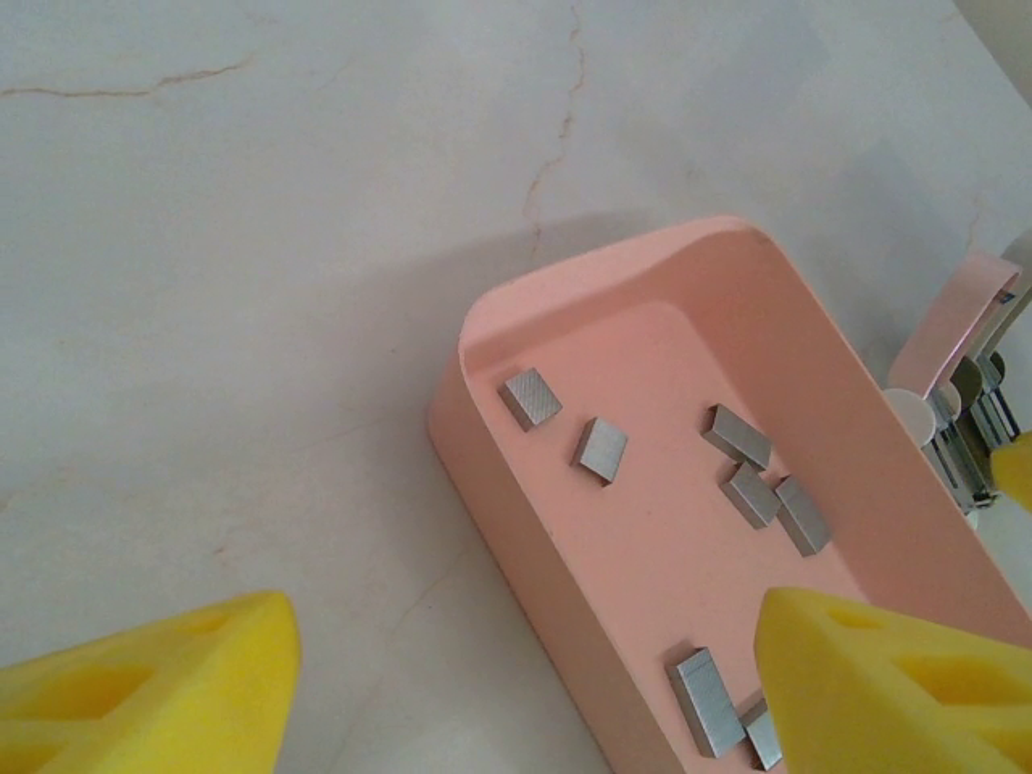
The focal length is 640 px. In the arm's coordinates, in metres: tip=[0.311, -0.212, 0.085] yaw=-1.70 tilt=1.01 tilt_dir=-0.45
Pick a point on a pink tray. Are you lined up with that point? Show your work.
Pink tray: pixel (484, 460)
Going straight down, the gripper lands at: (395, 660)
Gap right in the image ≈ 0.009 m
Gap up in the image ≈ 0.040 m
Image right, in the arm's axes = (cos(yaw), sin(yaw)) = (cos(-1.70), sin(-1.70)) = (-0.129, -0.992)
Image up, in the arm's axes = (-sin(yaw), cos(yaw)) = (0.992, -0.129)
Move = gap right × image right + gap up × image up = 0.009 × (-0.129, -0.992) + 0.040 × (0.992, -0.129) = (0.039, -0.014) m
Goal = tip + move = (0.311, -0.212) + (0.039, -0.014) = (0.350, -0.226) m
Length of the move = √(0.039² + (-0.014)²) = 0.041 m
Lined up (within 0.02 m)? 0.041 ≥ 0.02, so no
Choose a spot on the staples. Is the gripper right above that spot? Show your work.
Staples: pixel (750, 492)
Going straight down, the gripper lands at: (395, 660)
Gap right in the image ≈ 0.116 m
Gap up in the image ≈ 0.054 m
Image right, in the arm's axes = (cos(yaw), sin(yaw)) = (cos(-1.70), sin(-1.70)) = (-0.129, -0.992)
Image up, in the arm's axes = (-sin(yaw), cos(yaw)) = (0.992, -0.129)
Move = gap right × image right + gap up × image up = 0.116 × (-0.129, -0.992) + 0.054 × (0.992, -0.129) = (0.039, -0.122) m
Goal = tip + move = (0.311, -0.212) + (0.039, -0.122) = (0.350, -0.334) m
Length of the move = √(0.039² + (-0.122)²) = 0.128 m
Lined up (within 0.02 m)? 0.128 ≥ 0.02, so no
